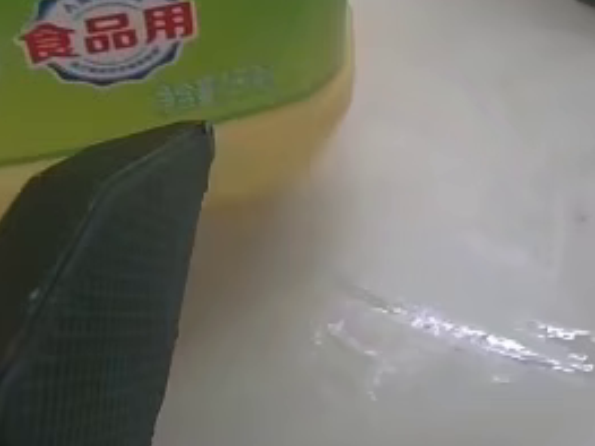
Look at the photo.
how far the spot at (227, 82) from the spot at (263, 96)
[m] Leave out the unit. 0.008
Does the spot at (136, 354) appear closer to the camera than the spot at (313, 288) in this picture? Yes.
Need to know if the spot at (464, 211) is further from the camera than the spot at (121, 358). Yes.
